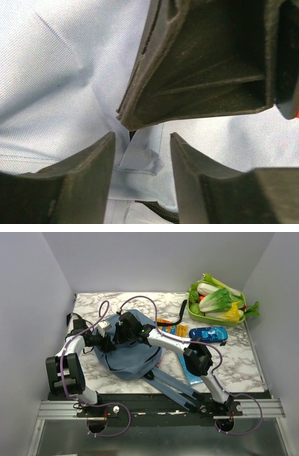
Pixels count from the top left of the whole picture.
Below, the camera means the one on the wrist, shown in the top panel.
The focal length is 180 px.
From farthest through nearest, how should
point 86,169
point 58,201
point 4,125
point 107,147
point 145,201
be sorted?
point 145,201
point 4,125
point 107,147
point 86,169
point 58,201

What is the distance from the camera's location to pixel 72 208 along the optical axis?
2.63 inches

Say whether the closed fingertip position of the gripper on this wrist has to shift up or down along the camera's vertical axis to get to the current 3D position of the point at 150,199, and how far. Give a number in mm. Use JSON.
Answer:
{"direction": "down", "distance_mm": 61}

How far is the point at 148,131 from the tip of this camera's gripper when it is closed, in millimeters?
18

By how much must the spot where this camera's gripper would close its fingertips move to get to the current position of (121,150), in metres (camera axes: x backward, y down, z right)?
(-0.015, 0.014, -0.020)

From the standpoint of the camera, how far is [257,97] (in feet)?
0.283

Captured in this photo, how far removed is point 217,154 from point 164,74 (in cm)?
13.3

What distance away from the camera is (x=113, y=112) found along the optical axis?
0.159 m

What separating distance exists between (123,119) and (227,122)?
0.127 m

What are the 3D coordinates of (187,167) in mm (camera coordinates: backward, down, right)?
(-83, 24, 16)

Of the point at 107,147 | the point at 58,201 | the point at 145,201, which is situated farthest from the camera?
the point at 145,201

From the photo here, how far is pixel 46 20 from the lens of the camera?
128 millimetres

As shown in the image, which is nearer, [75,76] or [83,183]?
[83,183]

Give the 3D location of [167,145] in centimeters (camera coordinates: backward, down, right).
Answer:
(-17.3, 2.9, 1.6)

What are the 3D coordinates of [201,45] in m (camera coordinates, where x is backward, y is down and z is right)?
(-0.072, -0.027, 0.020)

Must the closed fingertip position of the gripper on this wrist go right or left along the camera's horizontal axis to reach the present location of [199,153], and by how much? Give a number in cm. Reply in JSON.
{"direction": "right", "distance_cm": 3.3}

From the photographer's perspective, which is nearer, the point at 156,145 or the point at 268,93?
the point at 268,93

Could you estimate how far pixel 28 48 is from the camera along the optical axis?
0.413 ft

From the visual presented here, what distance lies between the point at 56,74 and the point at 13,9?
1.90 inches

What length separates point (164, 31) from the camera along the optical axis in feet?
0.188

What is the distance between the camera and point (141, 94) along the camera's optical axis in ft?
0.293

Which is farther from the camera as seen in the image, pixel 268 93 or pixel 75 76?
pixel 75 76

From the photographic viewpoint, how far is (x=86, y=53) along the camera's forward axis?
0.483 feet

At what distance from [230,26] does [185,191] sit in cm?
7.2

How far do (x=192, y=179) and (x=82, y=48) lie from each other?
0.128 meters

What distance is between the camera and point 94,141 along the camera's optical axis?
159 millimetres

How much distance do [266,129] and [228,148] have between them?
0.047 m
